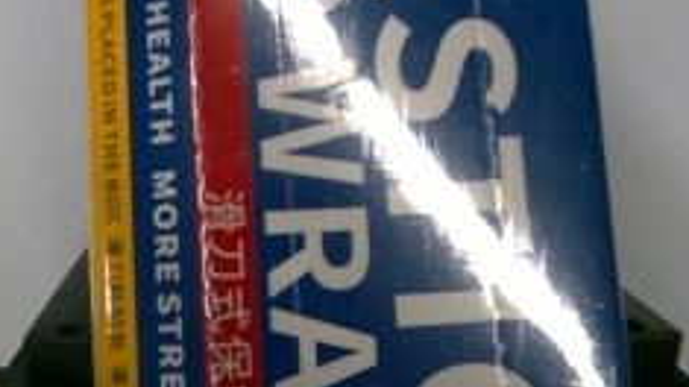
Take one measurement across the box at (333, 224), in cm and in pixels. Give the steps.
Physical size ≈ 5.5 cm
Endpoints: (94, 229), (607, 219)
Size in the image = √((607 − 94)² + (229 − 219)²) = 513 px
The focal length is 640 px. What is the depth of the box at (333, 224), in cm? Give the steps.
Distance from the camera = focal length × physical size / size in the image = 640 × 5.5 / 513 = 6.9 cm
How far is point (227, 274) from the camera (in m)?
0.068
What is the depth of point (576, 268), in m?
0.066
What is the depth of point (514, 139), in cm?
6.8
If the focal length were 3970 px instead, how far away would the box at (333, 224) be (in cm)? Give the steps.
Distance from the camera = focal length × physical size / size in the image = 3970 × 5.5 / 513 = 42.6 cm
